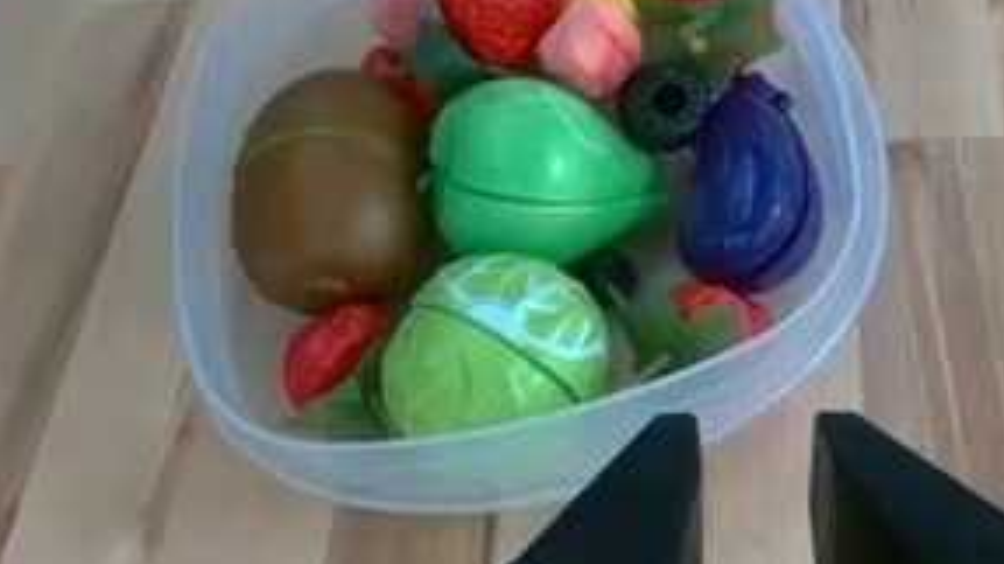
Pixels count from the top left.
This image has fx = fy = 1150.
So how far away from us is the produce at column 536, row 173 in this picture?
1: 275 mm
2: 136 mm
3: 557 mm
1
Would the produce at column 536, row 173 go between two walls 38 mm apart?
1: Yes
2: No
2
